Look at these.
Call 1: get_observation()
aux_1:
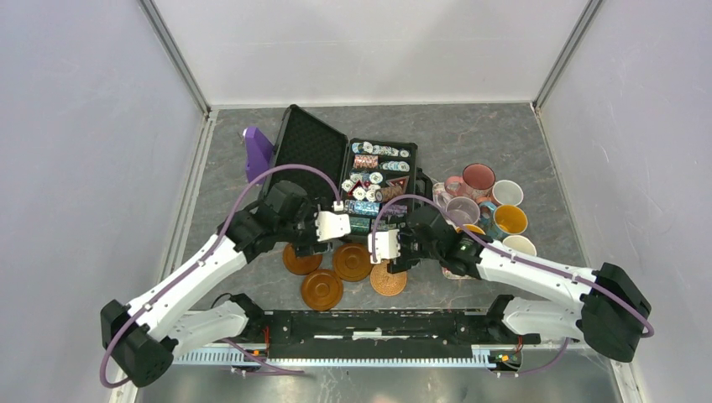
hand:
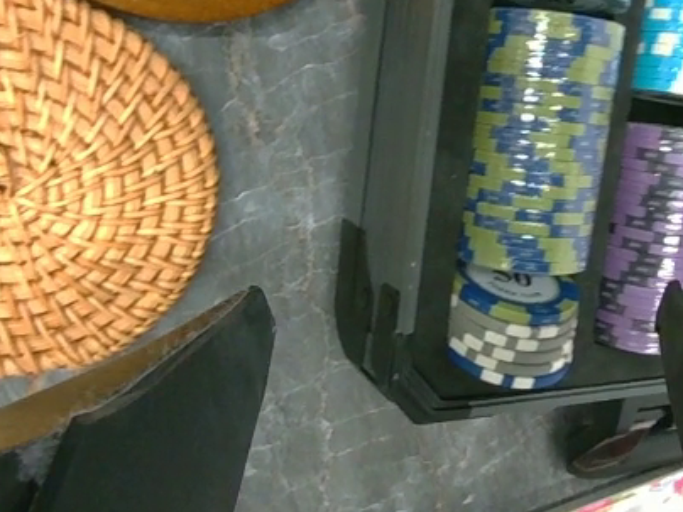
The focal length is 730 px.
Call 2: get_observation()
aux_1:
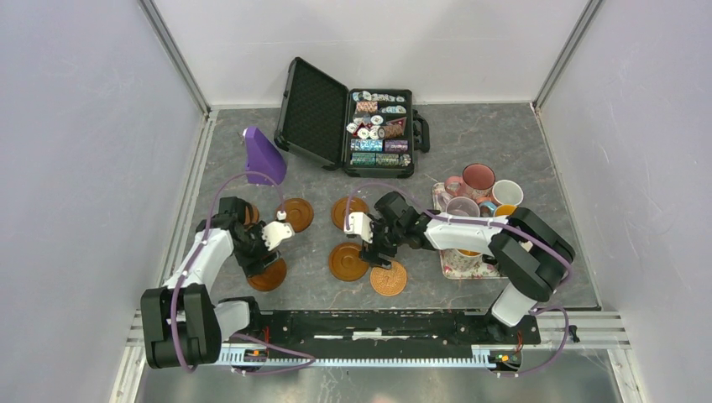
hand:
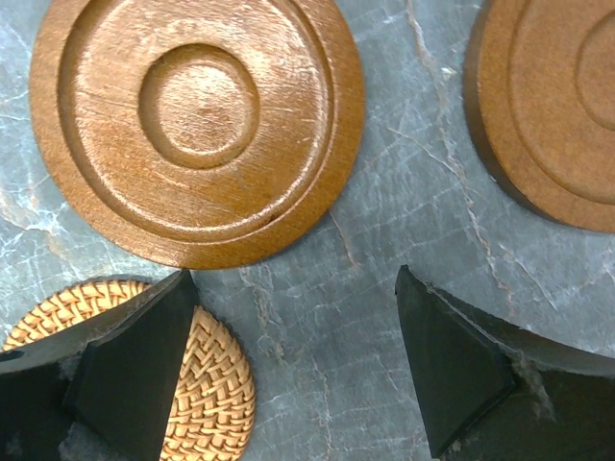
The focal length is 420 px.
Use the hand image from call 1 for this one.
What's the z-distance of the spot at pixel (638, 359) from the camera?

The spot at pixel (638, 359) is at a depth of 22.4 cm.

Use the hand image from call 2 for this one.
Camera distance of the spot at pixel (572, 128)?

The spot at pixel (572, 128) lies at roughly 14.2 cm from the camera.

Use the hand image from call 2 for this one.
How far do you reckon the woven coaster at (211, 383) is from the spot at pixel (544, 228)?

Measured in 3D, the distance from the woven coaster at (211, 383) to the spot at pixel (544, 228) is 13.9 cm.

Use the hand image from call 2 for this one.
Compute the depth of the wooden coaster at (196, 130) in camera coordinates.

The photo places the wooden coaster at (196, 130) at a depth of 14.1 cm.

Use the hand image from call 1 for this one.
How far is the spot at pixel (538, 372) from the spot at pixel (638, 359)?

The Euclidean distance from the spot at pixel (538, 372) to the spot at pixel (638, 359) measures 5.4 cm.

